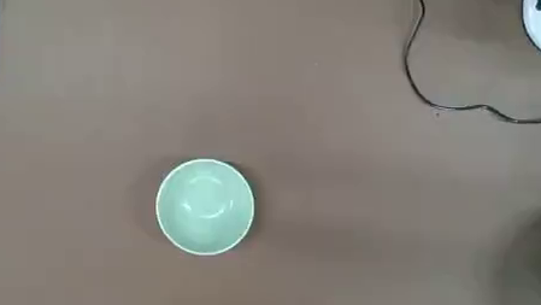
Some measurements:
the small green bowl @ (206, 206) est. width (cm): 12.7
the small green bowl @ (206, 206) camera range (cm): 62.3
